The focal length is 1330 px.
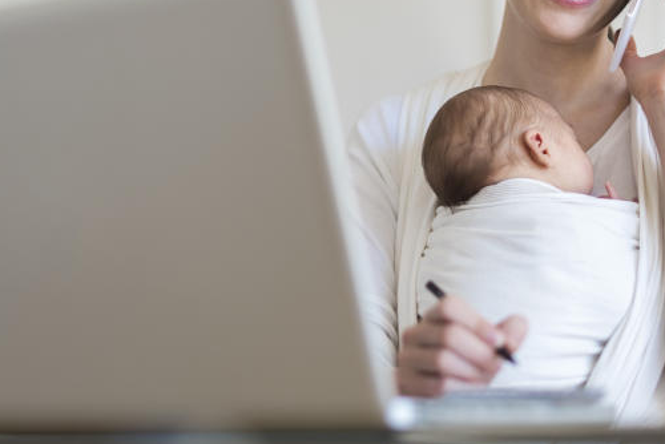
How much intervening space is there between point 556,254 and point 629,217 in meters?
0.09

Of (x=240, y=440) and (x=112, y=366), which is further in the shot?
(x=112, y=366)

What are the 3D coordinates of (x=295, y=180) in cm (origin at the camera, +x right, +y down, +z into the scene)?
(-2, -2, 68)

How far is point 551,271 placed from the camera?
3.71 feet

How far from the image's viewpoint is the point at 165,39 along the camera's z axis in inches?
27.9

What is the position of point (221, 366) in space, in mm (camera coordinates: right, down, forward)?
(-60, 78, 723)

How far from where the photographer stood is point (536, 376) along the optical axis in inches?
43.6

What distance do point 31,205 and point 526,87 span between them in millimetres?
773

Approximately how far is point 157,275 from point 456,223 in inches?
21.2

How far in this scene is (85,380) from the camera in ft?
2.53

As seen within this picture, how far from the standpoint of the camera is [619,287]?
45.3 inches

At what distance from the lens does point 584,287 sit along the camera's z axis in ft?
3.72

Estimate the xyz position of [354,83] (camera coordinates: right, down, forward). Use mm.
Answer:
(56, -354, 3382)

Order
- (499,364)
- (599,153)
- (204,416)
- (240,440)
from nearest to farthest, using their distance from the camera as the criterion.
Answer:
(240,440), (204,416), (499,364), (599,153)

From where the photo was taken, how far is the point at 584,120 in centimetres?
139

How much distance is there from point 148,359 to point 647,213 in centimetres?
59

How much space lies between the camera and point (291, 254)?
2.26 feet

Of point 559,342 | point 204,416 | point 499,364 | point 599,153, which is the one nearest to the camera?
point 204,416

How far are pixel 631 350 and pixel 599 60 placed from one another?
41 centimetres

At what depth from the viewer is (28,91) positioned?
2.52 ft

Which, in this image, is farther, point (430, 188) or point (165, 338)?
point (430, 188)

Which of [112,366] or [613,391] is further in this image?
[613,391]

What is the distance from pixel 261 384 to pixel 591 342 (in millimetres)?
509
